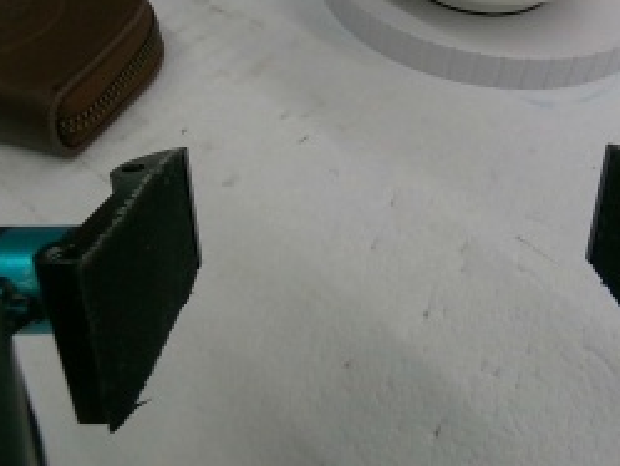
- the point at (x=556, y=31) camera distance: 218 mm.
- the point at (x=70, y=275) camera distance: 73 mm.
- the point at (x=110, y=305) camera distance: 80 mm.
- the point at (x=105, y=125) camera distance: 197 mm.
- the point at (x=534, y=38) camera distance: 214 mm.
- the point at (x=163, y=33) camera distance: 237 mm.
